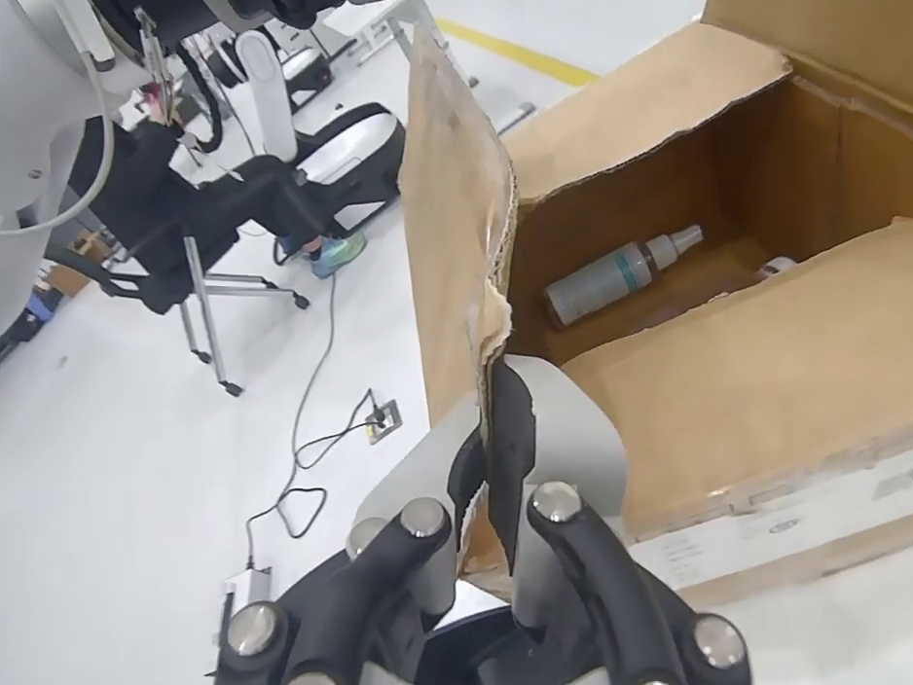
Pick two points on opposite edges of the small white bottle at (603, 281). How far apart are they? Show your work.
Actual span ≈ 13.5 cm
Edge pixels: (549, 309), (701, 232)
Span in pixels = √((701 − 549)² + (309 − 232)²) = 170 px
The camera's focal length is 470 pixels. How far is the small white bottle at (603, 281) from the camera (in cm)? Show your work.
Distance = focal length × actual span ÷ span in pixels = 470 × 13.5 ÷ 170 = 37.3 cm
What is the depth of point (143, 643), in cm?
139.8
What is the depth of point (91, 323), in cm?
332.1
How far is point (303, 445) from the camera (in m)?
1.542
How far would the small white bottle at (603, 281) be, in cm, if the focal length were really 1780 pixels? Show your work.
Distance = focal length × actual span ÷ span in pixels = 1780 × 13.5 ÷ 170 = 141.4 cm
